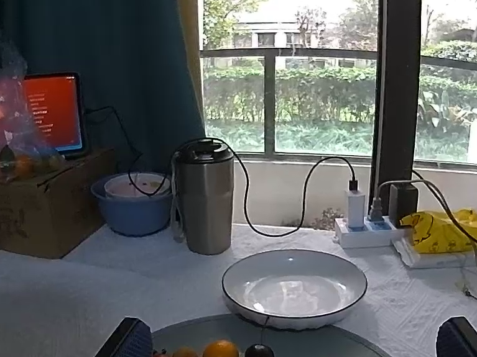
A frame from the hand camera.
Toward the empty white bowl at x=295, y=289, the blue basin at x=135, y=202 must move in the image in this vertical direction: down.
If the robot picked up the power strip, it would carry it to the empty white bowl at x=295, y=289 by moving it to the left in the frame.
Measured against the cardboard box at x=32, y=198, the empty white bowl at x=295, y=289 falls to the right in the image.
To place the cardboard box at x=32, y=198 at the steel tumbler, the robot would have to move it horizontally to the right in the image.
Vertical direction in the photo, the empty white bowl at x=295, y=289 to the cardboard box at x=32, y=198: up.
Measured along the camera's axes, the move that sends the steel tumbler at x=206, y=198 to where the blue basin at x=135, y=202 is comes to 126 millimetres left, 3 millimetres down and 23 millimetres forward.
